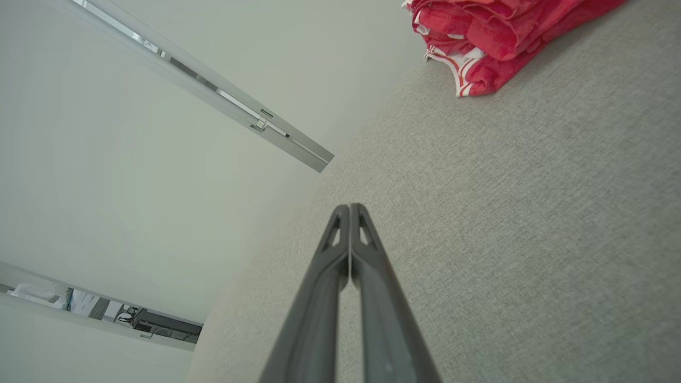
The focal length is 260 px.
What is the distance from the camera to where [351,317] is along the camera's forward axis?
0.235 metres

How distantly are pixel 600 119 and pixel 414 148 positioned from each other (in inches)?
5.88

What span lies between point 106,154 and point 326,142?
640 millimetres

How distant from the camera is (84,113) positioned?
26.55 inches

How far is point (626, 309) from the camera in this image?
0.111m

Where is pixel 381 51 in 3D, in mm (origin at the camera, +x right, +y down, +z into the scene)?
(110, -355, 664)

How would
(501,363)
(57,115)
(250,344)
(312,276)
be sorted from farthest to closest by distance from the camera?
(57,115) > (250,344) > (501,363) > (312,276)

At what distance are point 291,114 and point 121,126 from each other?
0.468m

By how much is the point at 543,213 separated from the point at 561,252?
0.082 ft

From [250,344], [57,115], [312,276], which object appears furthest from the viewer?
[57,115]

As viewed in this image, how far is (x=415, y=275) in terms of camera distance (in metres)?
0.204

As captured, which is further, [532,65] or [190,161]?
[190,161]

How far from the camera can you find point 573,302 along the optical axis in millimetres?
127

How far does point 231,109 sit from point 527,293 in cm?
74.9

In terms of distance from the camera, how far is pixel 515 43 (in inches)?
7.34

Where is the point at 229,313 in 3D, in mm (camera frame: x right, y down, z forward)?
(-210, 237, 501)

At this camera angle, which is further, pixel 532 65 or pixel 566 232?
pixel 532 65

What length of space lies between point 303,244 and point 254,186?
52.7cm

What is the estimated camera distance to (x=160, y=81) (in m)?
0.653

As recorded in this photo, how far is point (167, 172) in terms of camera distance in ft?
2.593

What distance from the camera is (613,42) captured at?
16.5 centimetres

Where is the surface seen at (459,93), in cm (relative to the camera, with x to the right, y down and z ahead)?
(12.0, -9.6, 25.8)

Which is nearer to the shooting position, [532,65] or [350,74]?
[532,65]
